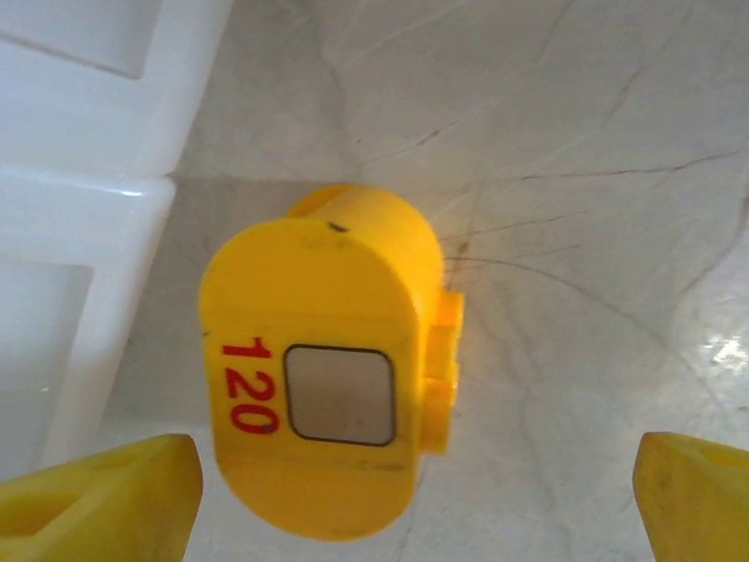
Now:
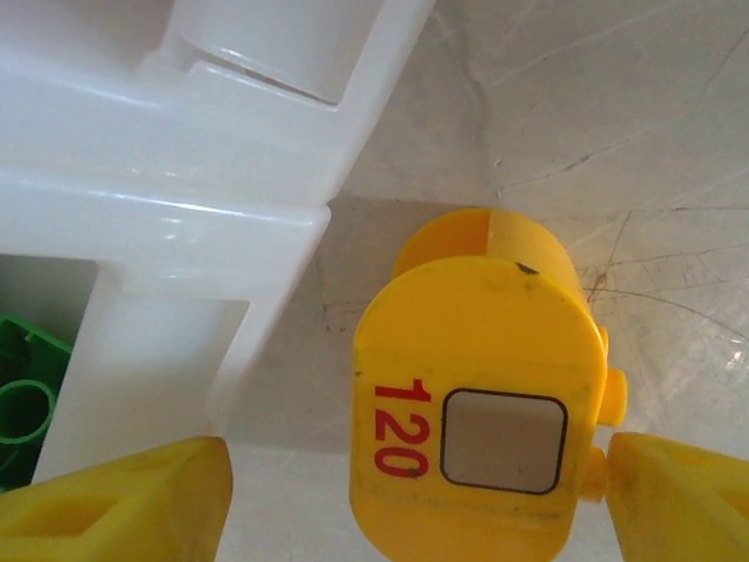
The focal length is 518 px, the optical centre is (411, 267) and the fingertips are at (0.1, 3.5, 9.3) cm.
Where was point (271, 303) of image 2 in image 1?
[117, 270]
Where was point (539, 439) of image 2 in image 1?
[372, 391]
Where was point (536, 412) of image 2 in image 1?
[366, 365]
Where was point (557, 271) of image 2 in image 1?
[382, 232]
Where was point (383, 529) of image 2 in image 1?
[248, 487]
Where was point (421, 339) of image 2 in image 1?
[253, 298]
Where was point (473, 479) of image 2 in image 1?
[320, 434]
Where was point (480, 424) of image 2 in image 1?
[318, 379]
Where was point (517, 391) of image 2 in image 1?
[346, 345]
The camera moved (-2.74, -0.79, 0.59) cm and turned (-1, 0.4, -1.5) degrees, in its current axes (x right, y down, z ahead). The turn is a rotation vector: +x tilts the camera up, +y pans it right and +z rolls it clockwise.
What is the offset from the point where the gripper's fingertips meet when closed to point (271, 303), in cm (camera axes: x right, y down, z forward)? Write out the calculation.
In image 1: (117, 270)
Lens distortion: small
Without the rotation = (117, 270) rotated by (1, -0.4, 1.5) degrees = (112, 253)
Disparity in x = 112 - 271 = -159 px
Pixels from centre = 112 - 411 = -299 px
Depth = (focal length · move right - pixels from centre · move ahead) / disparity = (518 · (-2.74) - (-299) · 0.59) / (-159) = (-1419.32 - (-176.41)) / (-159) = -1242.91 / (-159) = 7.8 cm
Right of the camera = (x - centre x) · depth / focal length = (271 - 411) · 7.8 / 518 = -2.1 cm
Down from the camera = (y - centre y) · depth / focal length = (303 - 267) · 7.8 / 518 = 0.5 cm
Offset = (right, down, depth) - fingertips = (-2.1, 0.5, 7.8) - (0.1, 3.5, 9.3) = (-2.2, -3.0, -1.5) cm
If I closed now, would that point be between the fingertips? no
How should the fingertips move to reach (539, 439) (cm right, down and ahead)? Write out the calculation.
In image 1: (372, 391)
Lens distortion: small
Without the rotation = (372, 391) rotated by (1, -0.4, 1.5) degrees = (365, 380)
Disparity in x = 365 - 539 = -174 px
Pixels from centre = 365 - 411 = -46 px
Depth = (focal length · move right - pixels from centre · move ahead) / disparity = (518 · (-2.74) - (-46) · 0.59) / (-174) = (-1419.32 - (-27.14)) / (-174) = -1392.18 / (-174) = 8.0 cm
Right of the camera = (x - centre x) · depth / focal length = (539 - 411) · 8.0 / 518 = 2.0 cm
Down from the camera = (y - centre y) · depth / focal length = (439 - 267) · 8.0 / 518 = 2.7 cm
Offset = (right, down, depth) - fingertips = (2.0, 2.7, 8.0) - (0.1, 3.5, 9.3) = (1.9, -0.8, -1.3) cm
If I closed now, would that point be between the fingertips? maybe
